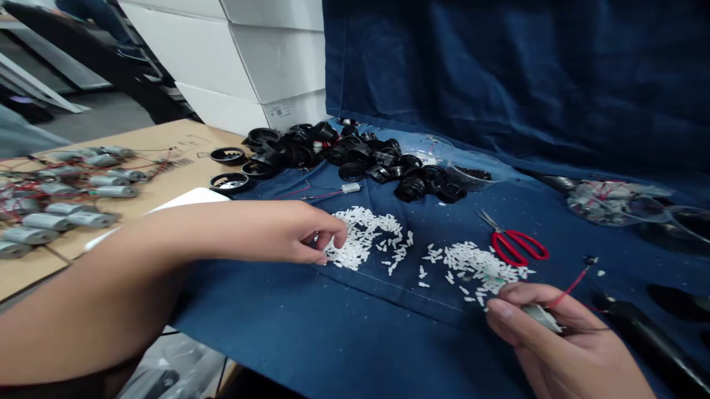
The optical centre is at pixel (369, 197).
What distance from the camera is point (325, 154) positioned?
406mm

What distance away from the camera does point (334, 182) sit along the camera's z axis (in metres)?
0.373

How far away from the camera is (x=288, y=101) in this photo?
390 mm

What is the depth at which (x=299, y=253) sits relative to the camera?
0.177 m

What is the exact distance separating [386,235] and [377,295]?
0.109 m

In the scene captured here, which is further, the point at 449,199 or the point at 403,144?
the point at 403,144

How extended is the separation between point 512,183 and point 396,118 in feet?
1.201

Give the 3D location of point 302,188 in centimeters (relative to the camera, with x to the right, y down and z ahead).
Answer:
(-13.1, -2.3, 34.2)

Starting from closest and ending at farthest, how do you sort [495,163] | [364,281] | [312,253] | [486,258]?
[312,253] → [364,281] → [486,258] → [495,163]

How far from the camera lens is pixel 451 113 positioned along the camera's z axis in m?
0.386

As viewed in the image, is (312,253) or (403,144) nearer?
(312,253)

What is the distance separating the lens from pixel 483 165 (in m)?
0.472

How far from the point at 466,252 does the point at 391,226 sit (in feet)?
0.439

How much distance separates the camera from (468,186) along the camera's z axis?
39.2 centimetres

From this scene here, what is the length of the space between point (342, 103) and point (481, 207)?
466 millimetres

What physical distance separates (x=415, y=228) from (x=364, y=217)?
93mm

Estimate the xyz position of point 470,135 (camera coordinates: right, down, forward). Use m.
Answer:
(0.242, -0.202, 0.420)

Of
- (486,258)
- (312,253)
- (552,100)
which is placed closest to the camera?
(312,253)

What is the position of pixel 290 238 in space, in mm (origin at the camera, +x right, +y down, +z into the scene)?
(-75, 52, 164)

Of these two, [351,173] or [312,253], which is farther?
[351,173]

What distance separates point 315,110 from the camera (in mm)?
501

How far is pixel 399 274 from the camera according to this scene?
0.816ft

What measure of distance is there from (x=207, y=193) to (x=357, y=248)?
0.262m
